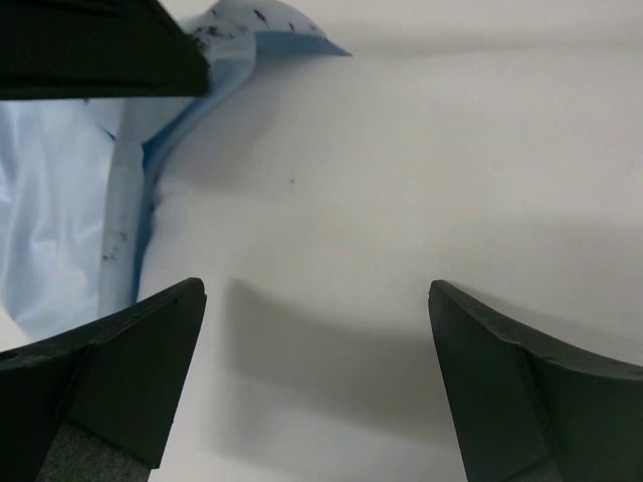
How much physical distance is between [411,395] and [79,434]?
4.26 inches

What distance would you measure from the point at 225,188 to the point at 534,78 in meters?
0.14

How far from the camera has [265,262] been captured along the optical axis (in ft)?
0.55

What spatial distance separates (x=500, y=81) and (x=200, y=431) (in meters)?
0.20

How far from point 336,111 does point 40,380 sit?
14.8cm

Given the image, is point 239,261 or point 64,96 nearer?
point 64,96

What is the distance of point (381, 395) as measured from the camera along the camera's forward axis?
14.9 centimetres

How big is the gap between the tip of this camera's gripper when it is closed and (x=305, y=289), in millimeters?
12

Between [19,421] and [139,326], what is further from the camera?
[139,326]

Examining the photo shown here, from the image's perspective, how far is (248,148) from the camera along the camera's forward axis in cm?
18.4

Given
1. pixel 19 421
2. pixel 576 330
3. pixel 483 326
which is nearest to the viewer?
pixel 19 421

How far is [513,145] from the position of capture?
155mm

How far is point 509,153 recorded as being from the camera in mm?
155

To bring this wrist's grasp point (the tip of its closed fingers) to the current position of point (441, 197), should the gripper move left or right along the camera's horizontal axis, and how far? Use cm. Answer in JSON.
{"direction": "right", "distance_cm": 5.0}

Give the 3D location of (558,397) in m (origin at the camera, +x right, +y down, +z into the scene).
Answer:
(0.038, 0.027, 0.065)

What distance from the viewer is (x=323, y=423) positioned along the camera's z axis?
0.501 ft

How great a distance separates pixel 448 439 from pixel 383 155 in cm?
11.4

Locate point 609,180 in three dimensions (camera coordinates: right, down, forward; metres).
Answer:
(0.104, -0.022, 0.145)

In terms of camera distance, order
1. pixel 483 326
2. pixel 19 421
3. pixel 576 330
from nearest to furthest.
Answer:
1. pixel 19 421
2. pixel 483 326
3. pixel 576 330

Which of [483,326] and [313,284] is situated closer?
[483,326]

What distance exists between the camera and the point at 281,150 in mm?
180

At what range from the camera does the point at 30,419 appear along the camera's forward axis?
0.07 metres

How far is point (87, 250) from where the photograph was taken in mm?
365

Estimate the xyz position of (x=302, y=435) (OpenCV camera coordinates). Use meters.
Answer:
(-0.011, 0.078, 0.155)

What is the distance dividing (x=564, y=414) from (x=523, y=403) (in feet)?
0.05

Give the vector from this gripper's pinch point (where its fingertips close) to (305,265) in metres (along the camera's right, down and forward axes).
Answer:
(-0.004, -0.008, 0.014)

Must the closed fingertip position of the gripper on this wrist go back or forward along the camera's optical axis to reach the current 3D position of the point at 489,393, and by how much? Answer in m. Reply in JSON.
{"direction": "back", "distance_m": 0.056}
